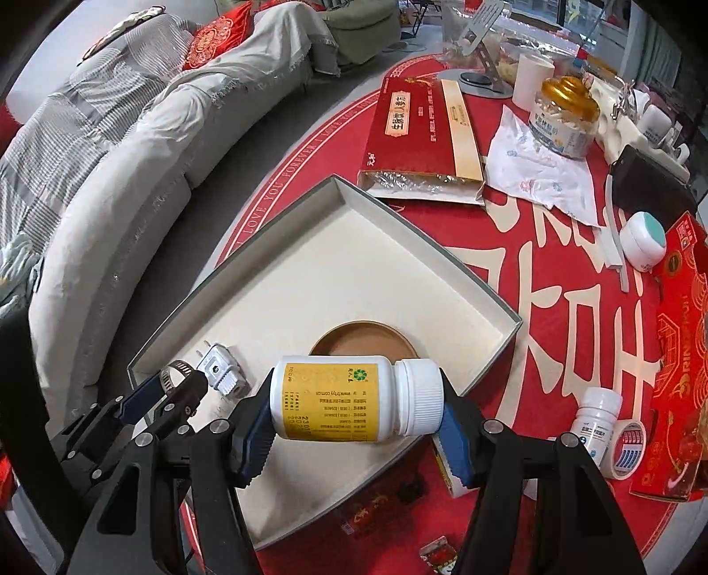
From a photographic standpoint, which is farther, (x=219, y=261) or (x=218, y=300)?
(x=219, y=261)

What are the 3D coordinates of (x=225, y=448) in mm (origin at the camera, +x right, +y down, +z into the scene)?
(-40, 44, 67)

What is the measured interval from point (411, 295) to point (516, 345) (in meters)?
0.10

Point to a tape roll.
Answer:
(628, 447)

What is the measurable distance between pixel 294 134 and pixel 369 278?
3.710ft

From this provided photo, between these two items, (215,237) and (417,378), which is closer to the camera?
(417,378)

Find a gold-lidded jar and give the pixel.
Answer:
(564, 117)

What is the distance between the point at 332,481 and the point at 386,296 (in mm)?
151

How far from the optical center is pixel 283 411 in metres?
0.09

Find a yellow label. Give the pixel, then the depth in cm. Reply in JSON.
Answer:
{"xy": [349, 398], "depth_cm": 9.0}

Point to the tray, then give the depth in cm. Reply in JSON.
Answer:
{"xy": [354, 247], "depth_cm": 24.1}

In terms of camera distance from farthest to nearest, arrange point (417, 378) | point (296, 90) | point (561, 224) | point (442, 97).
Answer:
point (296, 90), point (442, 97), point (561, 224), point (417, 378)

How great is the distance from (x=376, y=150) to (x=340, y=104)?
3.923 feet

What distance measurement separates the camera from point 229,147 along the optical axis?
33.59 inches

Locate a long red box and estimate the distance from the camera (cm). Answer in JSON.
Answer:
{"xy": [421, 132], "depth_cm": 26.5}

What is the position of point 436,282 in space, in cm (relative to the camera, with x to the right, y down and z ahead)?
(6.5, -1.6, 21.8)

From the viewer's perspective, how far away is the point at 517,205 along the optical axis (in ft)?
0.78

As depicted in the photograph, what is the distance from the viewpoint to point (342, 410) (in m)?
0.09

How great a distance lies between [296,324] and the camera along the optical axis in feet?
0.72

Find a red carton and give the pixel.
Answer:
[682,354]

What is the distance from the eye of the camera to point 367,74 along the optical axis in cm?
125.4

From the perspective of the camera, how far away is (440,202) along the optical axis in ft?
0.82

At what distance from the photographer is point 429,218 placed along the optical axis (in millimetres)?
245
